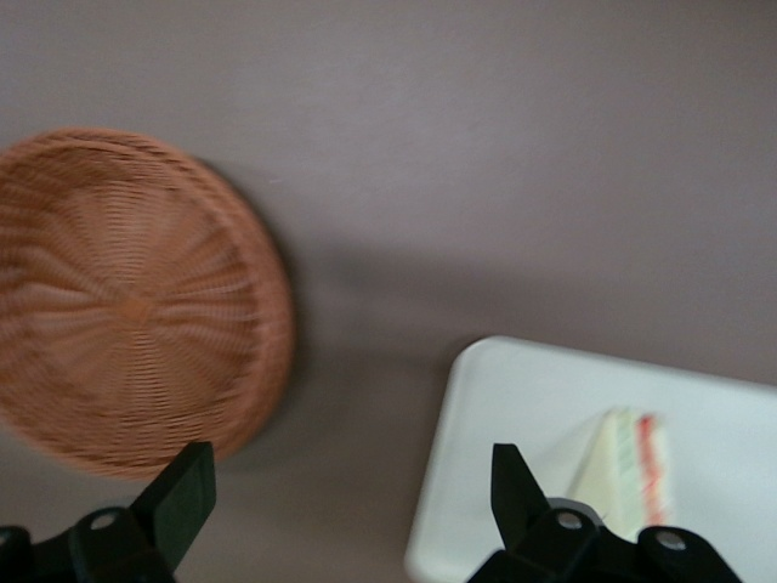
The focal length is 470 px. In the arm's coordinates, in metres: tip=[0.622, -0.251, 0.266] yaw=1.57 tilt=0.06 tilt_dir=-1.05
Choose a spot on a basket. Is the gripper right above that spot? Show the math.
Basket: at (147, 324)
Where the gripper would land: (391, 299)
Error right in the image ≈ -0.218 m
Error up in the image ≈ -0.021 m
Image right, in the arm's axes = (cos(yaw), sin(yaw)) = (cos(1.57), sin(1.57)) = (0.001, 1.000)
Image up, in the arm's axes = (-sin(yaw), cos(yaw)) = (-1.000, 0.001)
Move = error right * image right + error up * image up = -0.218 * (0.001, 1.000) + (-0.021) * (-1.000, 0.001) = (0.021, -0.218) m
Target = tip + move = (0.622, -0.251) + (0.021, -0.218) = (0.643, -0.469) m
Distance to move = sqrt(0.021^2 + (-0.218)^2) = 0.219 m
Lined up (within 0.02 m)? 0.219 >= 0.02, so no
